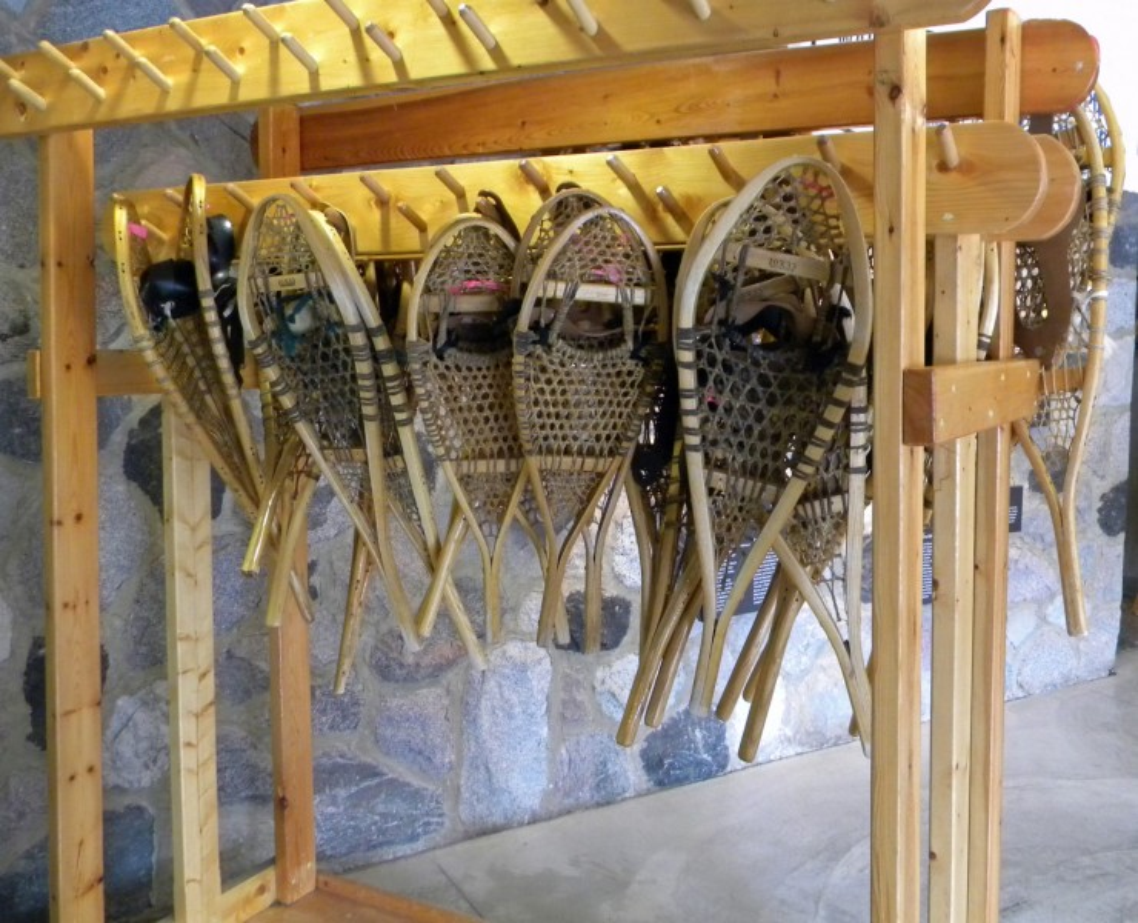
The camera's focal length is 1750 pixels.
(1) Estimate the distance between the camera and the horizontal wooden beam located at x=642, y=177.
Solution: roughly 3.19m
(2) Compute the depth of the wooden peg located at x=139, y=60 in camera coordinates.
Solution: roughly 3.13m
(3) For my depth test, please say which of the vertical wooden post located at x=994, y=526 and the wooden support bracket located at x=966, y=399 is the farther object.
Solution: the vertical wooden post
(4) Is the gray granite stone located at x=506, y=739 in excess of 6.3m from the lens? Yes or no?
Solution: no
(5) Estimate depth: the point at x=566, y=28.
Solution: roughly 2.78m
